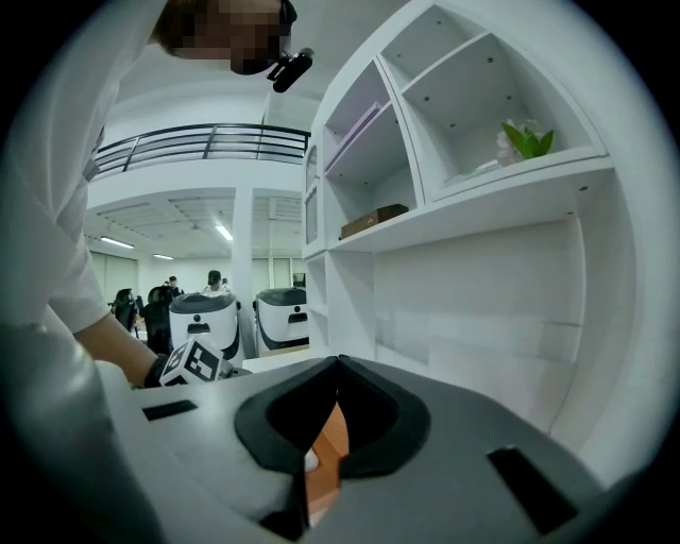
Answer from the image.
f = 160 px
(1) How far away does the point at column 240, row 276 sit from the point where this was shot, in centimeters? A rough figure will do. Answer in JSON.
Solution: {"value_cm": 175}
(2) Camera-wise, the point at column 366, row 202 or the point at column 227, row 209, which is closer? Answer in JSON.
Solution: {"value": "point at column 366, row 202"}
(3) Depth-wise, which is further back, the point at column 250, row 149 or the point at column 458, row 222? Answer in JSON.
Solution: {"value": "point at column 250, row 149"}
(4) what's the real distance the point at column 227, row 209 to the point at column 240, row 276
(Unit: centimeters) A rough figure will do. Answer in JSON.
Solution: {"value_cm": 172}
